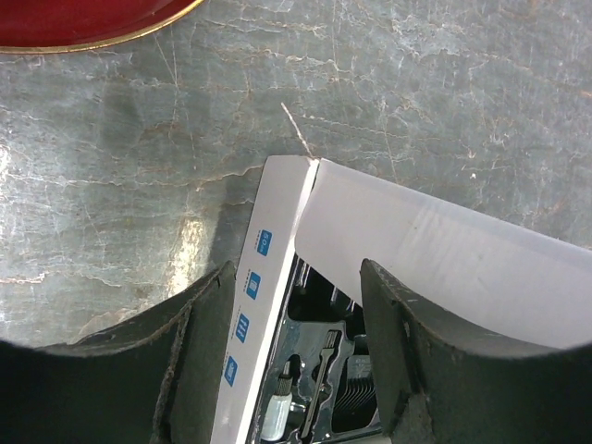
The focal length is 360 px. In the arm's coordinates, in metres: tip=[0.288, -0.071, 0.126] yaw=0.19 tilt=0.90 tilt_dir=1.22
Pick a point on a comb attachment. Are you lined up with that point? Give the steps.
Comb attachment: pixel (356, 389)
Going straight down, the gripper lands at: (206, 230)
Gap right in the picture ≈ 0.101 m
Gap up in the picture ≈ -0.130 m
Picture right, in the arm's axes = (cos(yaw), sin(yaw)) = (cos(0.19), sin(0.19)) = (0.982, 0.189)
Picture up, in the arm's axes = (-sin(yaw), cos(yaw)) = (-0.189, 0.982)
Move = gap right · picture right + gap up · picture up = 0.101 · (0.982, 0.189) + (-0.130) · (-0.189, 0.982) = (0.124, -0.109) m
Target = tip + move = (0.288, -0.071) + (0.124, -0.109) = (0.412, -0.180) m
Length of the move = √(0.124² + (-0.109)²) = 0.165 m
Lined up (within 0.02 m)? 0.165 ≥ 0.02, so no
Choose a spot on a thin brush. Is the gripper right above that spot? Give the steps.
Thin brush: pixel (324, 371)
Going straight down, the gripper lands at: (206, 230)
Gap right in the picture ≈ 0.066 m
Gap up in the picture ≈ -0.101 m
Picture right, in the arm's axes = (cos(yaw), sin(yaw)) = (cos(0.19), sin(0.19)) = (0.982, 0.189)
Picture up, in the arm's axes = (-sin(yaw), cos(yaw)) = (-0.189, 0.982)
Move = gap right · picture right + gap up · picture up = 0.066 · (0.982, 0.189) + (-0.101) · (-0.189, 0.982) = (0.084, -0.087) m
Target = tip + move = (0.288, -0.071) + (0.084, -0.087) = (0.372, -0.158) m
Length of the move = √(0.084² + (-0.087)²) = 0.121 m
Lined up (within 0.02 m)? 0.121 ≥ 0.02, so no
